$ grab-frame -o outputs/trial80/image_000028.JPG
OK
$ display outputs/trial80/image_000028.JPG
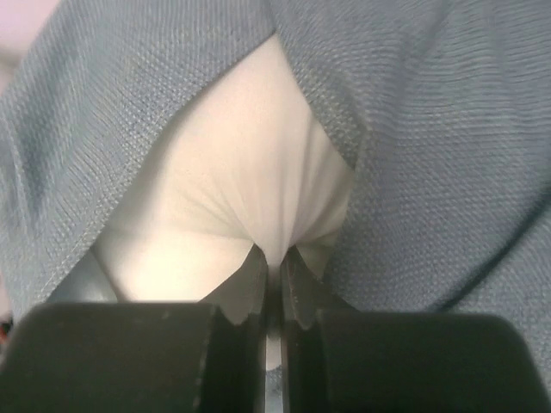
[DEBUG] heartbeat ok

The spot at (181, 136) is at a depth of 0.143 m.
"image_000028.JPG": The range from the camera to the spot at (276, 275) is 0.118 m.
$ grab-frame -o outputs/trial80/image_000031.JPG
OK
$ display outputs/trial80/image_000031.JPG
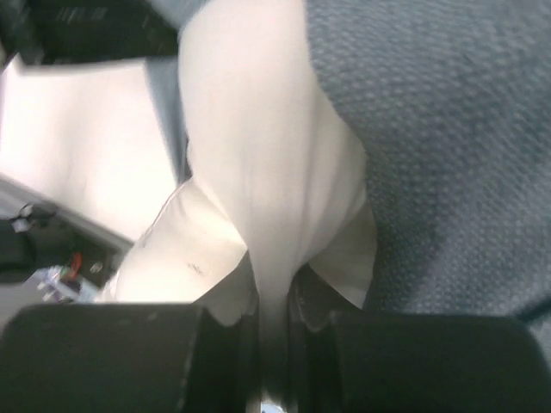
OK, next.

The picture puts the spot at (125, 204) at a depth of 0.479 m.
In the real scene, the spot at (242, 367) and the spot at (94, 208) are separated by 0.527 m, point to point.
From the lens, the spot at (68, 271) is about 0.526 m away.
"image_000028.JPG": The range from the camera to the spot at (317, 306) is 0.078 m.
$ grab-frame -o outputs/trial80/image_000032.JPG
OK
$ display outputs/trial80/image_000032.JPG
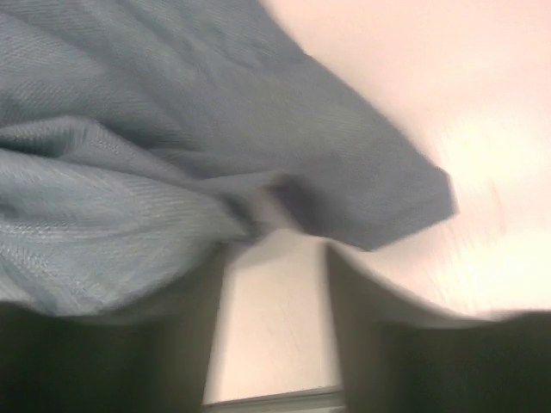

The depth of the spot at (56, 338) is 0.041 m.
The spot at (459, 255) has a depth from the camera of 0.290 m.
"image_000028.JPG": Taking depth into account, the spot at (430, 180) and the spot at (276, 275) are 0.070 m apart.
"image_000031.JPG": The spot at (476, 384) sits 0.029 m from the camera.
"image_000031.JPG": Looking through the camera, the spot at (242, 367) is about 0.059 m away.
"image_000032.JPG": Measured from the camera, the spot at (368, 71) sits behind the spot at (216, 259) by 0.169 m.
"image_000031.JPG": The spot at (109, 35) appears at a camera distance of 0.181 m.
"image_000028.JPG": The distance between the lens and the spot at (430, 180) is 0.129 m.
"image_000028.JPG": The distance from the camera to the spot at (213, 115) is 0.138 m.
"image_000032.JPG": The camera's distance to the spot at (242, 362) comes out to 0.383 m.
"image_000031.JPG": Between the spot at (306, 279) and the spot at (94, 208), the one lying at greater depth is the spot at (94, 208).
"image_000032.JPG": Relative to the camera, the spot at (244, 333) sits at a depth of 0.376 m.
